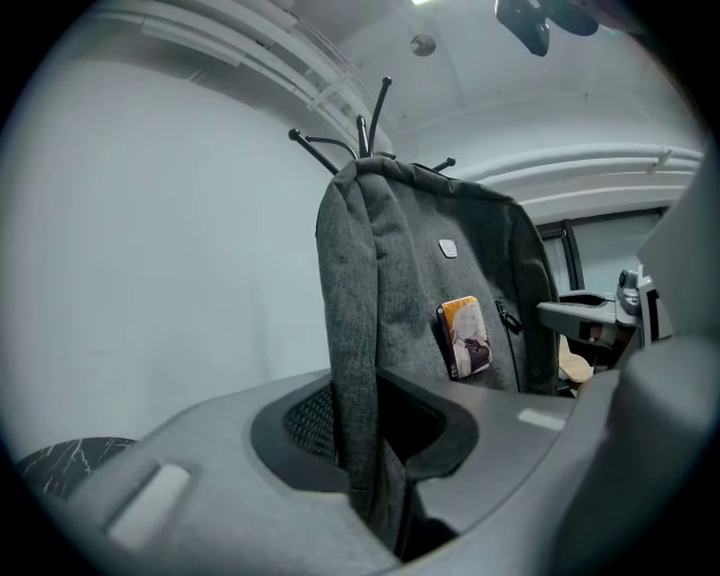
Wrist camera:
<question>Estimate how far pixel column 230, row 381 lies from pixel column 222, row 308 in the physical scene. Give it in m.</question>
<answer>~0.332 m</answer>
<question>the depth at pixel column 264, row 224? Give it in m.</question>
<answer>~0.838 m</answer>
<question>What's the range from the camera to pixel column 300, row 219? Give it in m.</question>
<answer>~1.050 m</answer>
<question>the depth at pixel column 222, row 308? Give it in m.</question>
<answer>~0.624 m</answer>
